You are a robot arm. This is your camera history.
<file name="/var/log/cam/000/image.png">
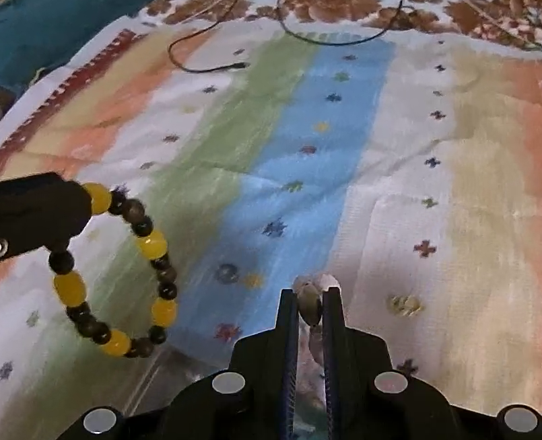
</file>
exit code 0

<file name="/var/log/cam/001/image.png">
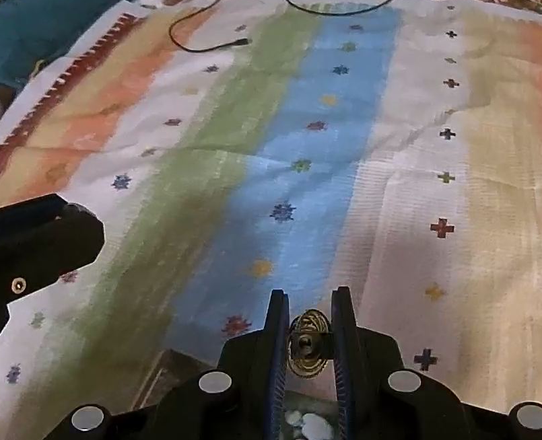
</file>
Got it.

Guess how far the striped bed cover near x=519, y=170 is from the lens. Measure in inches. 13.3 inches
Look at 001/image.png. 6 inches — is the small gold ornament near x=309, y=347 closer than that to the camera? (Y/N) Y
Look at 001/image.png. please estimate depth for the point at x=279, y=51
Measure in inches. 21.8 inches
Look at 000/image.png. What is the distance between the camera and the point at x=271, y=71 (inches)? 23.7 inches
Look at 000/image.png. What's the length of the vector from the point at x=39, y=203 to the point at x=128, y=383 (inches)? 9.3 inches
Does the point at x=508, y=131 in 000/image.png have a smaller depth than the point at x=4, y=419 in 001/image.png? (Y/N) N
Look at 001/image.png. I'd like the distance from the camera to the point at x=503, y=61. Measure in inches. 17.6 inches
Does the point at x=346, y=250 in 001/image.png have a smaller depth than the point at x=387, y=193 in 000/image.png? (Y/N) Y
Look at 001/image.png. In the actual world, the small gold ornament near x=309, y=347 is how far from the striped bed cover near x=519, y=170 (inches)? 12.7 inches
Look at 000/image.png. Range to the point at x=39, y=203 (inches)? 4.3 inches
